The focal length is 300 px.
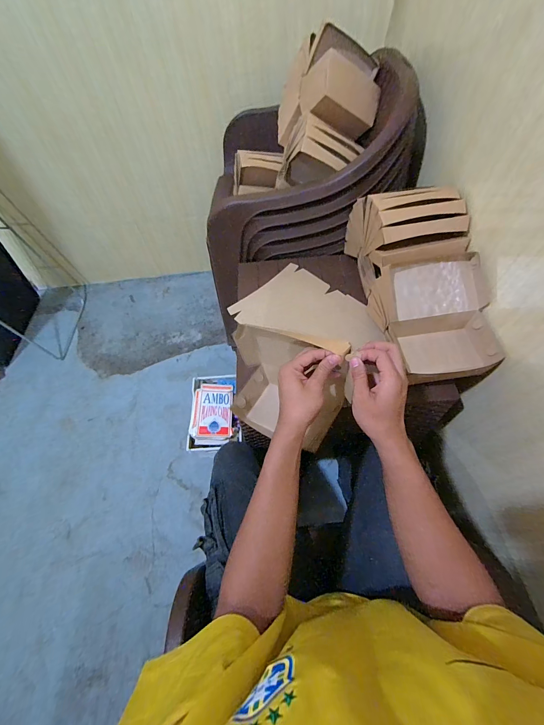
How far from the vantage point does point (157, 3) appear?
87.1 cm

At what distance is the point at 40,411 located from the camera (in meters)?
1.394

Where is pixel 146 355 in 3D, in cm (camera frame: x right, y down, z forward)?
(-60.6, -3.3, 143.0)

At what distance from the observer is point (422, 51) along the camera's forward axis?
76.3cm

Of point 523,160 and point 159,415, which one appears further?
point 159,415

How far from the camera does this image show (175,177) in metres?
1.325

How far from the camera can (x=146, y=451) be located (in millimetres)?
1220

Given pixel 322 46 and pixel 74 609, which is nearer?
pixel 322 46

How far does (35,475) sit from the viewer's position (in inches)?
49.35

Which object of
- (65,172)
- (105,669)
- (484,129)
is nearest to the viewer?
(484,129)

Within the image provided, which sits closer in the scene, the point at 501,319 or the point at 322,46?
the point at 501,319

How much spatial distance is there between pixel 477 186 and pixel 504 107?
11.8cm

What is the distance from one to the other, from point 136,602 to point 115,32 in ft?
5.929

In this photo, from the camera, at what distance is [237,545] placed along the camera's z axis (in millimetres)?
381

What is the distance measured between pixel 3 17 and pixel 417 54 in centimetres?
124.4

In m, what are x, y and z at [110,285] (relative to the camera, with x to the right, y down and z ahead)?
(-0.955, -0.458, 1.743)

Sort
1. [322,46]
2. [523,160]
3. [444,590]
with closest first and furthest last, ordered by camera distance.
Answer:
1. [444,590]
2. [523,160]
3. [322,46]

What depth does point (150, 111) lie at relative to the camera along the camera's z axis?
1.106m

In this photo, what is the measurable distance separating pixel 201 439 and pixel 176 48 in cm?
131.0

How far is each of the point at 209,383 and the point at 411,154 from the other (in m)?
0.982

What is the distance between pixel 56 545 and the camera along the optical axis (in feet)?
3.536

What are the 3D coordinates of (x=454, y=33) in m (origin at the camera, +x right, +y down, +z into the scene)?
(0.387, -0.698, 0.627)

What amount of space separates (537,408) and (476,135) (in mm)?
531
